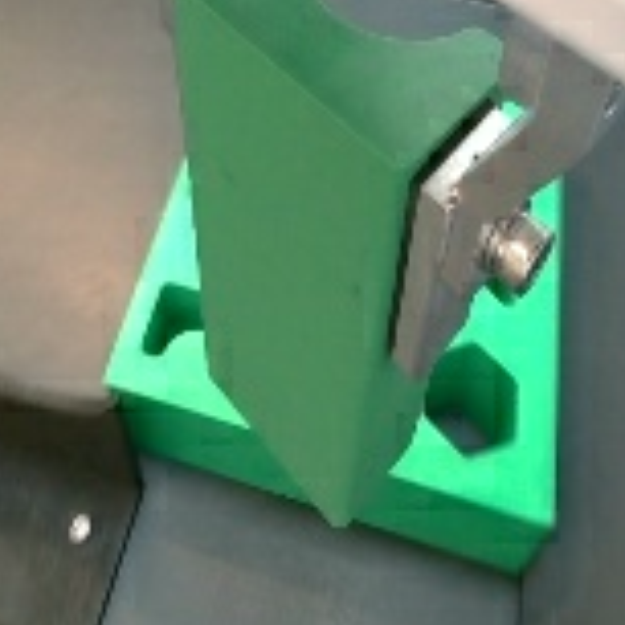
Prompt: From the camera's viewpoint, is pixel (259, 369) closer in than pixel (337, 377)?
Response: No

Prompt: how far away is pixel (435, 263) from the camera in this shot
In mm, please.
Response: 109 mm

Prompt: Which of pixel (10, 292) and pixel (128, 573) is at the greater distance from the camera?
Response: Pixel (10, 292)

Prompt: What's the z-distance of pixel (234, 300) from the camera? In mm, please.
Response: 160 mm

Prompt: What's the z-distance of pixel (316, 602) from the camera? In mm, please.
Response: 327 mm

